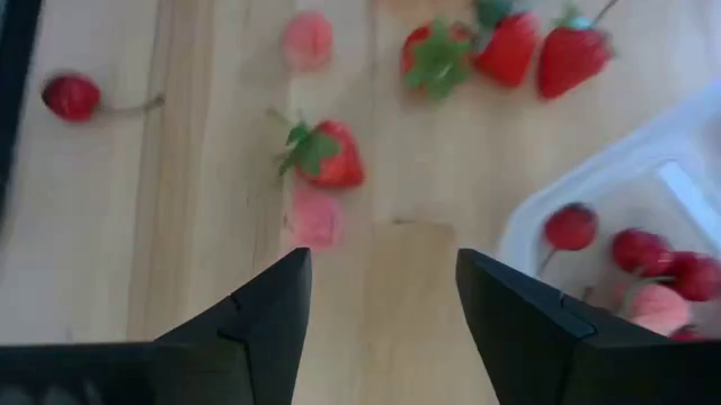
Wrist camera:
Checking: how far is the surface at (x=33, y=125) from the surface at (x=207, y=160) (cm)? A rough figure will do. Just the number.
10
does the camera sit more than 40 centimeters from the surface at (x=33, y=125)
No
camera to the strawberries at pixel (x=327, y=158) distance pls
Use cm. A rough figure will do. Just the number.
17
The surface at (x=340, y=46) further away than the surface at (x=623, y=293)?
Yes
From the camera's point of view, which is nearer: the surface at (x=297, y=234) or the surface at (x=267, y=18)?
surface at (x=297, y=234)
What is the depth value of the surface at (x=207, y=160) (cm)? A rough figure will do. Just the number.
19
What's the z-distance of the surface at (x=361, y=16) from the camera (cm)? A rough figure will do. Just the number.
21
